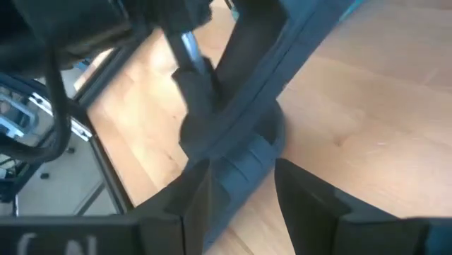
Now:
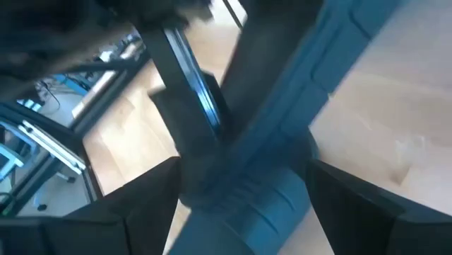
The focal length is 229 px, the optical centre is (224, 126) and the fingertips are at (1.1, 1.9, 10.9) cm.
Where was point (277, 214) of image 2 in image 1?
[249, 167]
